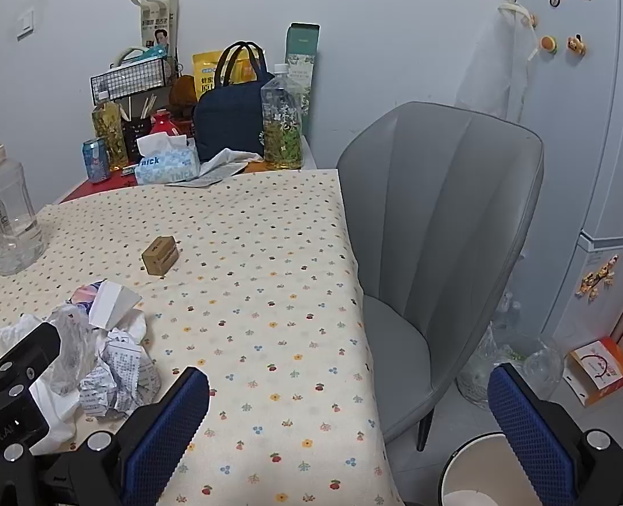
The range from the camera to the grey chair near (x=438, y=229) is 668 mm.
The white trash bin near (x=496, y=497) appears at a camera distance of 557 mm.
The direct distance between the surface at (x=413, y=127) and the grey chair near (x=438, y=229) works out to 238 mm.
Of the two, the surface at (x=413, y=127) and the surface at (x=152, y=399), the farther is the surface at (x=413, y=127).
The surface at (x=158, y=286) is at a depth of 407 mm.
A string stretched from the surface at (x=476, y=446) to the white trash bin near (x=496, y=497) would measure 224 mm.
